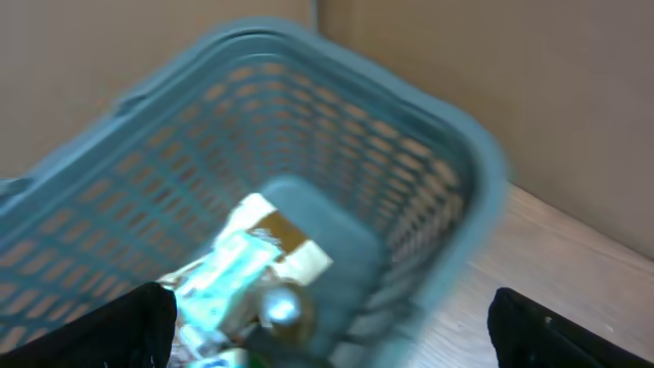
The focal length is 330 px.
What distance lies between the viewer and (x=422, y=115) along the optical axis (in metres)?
0.280

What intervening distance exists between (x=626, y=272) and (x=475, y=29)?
42.6 cm

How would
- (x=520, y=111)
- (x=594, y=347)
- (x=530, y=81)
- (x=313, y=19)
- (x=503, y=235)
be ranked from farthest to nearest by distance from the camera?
(x=313, y=19)
(x=503, y=235)
(x=520, y=111)
(x=530, y=81)
(x=594, y=347)

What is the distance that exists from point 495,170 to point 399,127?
9.5cm

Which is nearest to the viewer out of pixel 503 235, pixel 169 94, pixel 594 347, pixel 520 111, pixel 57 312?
pixel 594 347

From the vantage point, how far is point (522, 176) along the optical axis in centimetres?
55.8

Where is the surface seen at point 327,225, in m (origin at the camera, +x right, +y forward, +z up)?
(-0.001, 0.494, -0.060)

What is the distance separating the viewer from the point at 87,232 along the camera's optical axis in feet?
0.999

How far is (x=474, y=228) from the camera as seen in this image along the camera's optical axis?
0.226m

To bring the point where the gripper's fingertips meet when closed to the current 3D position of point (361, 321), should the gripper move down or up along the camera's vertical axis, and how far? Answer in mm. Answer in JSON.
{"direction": "down", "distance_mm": 123}

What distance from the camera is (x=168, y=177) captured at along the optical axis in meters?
0.351

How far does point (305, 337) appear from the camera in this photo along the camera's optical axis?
1.364ft

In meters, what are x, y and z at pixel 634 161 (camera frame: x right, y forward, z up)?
(0.391, 0.420, 0.030)

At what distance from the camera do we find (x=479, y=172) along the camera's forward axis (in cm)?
24.8

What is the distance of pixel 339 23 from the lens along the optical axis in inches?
23.57

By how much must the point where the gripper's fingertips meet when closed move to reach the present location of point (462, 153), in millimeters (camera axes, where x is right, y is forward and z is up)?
(109, 172, 59)

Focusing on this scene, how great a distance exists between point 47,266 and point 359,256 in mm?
346

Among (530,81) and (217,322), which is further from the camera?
(530,81)

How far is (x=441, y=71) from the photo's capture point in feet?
1.710

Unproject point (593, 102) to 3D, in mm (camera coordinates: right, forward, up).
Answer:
(325, 402, 101)

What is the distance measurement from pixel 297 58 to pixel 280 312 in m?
0.239

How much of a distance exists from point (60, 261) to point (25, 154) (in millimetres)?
132

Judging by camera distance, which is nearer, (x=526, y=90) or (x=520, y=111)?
(x=526, y=90)

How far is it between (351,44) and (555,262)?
19.68 inches

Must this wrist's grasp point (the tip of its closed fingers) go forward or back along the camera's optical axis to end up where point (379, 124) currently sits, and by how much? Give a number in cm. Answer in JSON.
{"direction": "forward", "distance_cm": 22.5}

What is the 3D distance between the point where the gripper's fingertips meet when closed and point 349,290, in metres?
0.373

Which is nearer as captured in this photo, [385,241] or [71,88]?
[71,88]
